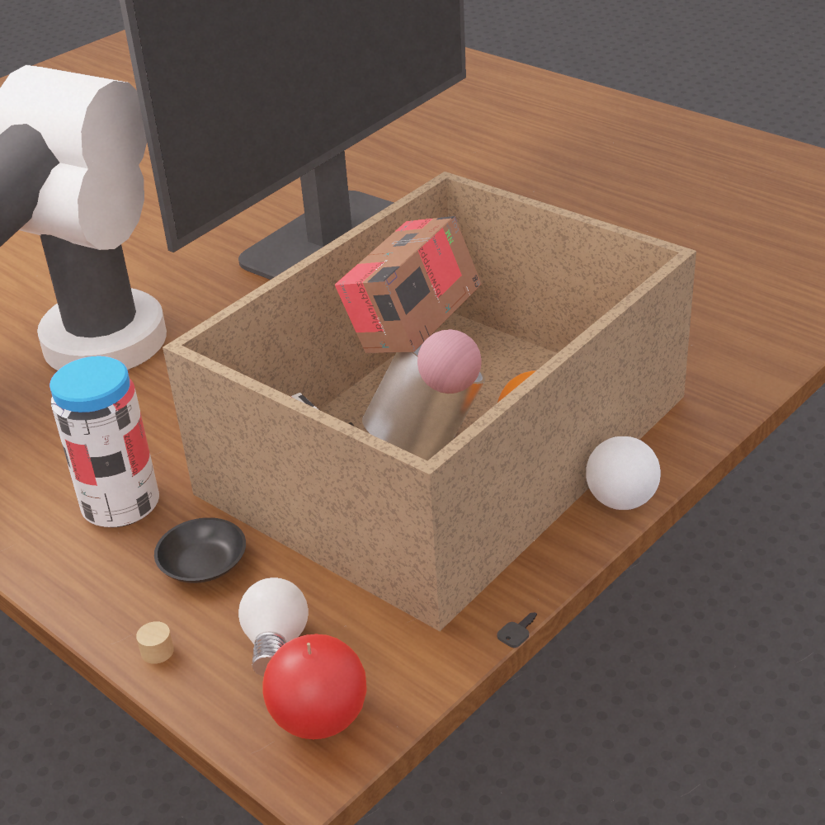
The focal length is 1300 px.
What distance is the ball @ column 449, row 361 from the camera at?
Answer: 1.13 m
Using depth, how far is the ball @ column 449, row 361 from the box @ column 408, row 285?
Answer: 0.09 m
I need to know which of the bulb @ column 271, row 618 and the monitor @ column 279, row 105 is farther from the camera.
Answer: the monitor
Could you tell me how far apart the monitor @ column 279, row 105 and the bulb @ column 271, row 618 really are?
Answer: 0.63 m
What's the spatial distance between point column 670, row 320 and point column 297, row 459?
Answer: 0.39 m
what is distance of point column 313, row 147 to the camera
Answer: 1.50 m
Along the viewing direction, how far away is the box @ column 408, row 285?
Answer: 1.17 m
